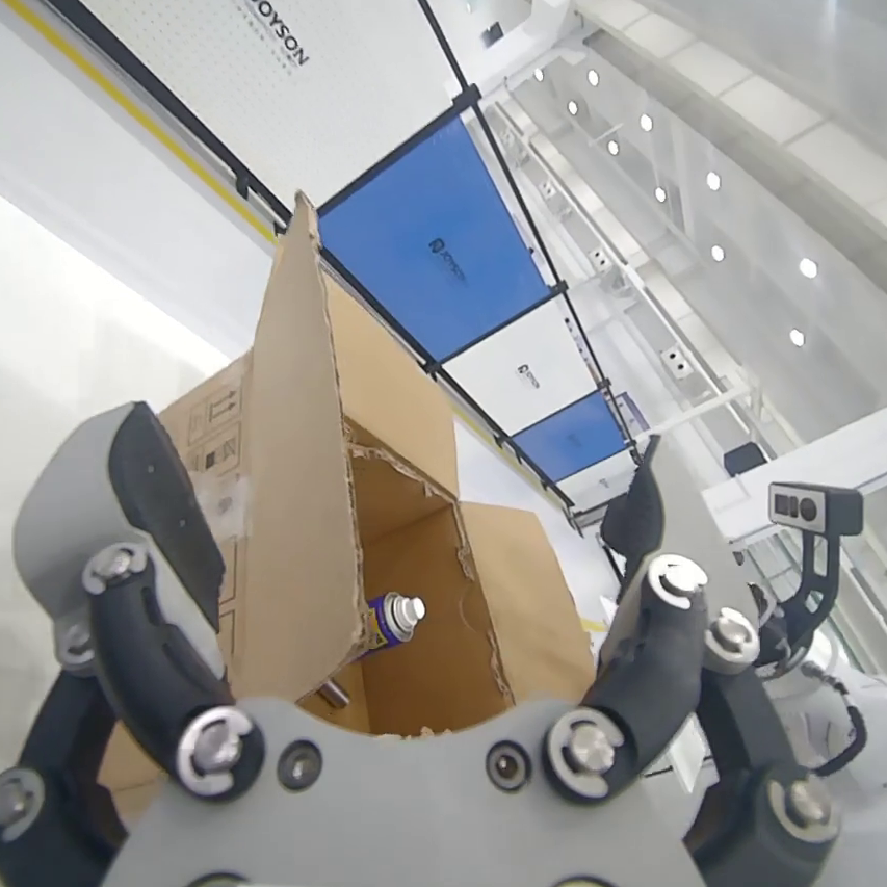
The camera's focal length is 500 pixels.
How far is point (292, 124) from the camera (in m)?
2.12
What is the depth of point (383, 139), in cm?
225.4
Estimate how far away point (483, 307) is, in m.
3.21
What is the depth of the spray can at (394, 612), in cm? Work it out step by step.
Real span ≈ 4.6 cm
Endpoints: (394, 592), (394, 646)
Span in pixels = 646 − 592 = 54 px
Distance = focal length × real span / span in pixels = 500 × 4.6 / 54 = 42.6 cm
